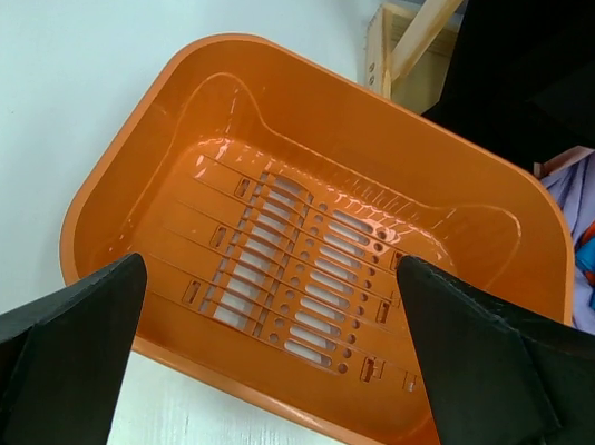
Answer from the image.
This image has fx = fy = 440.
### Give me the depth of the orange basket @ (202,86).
Close to 395 mm.

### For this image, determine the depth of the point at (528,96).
Its depth is about 391 mm.

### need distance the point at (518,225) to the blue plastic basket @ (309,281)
I can't find the blue plastic basket in this picture.

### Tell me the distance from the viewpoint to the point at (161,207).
Estimated at 440 mm.

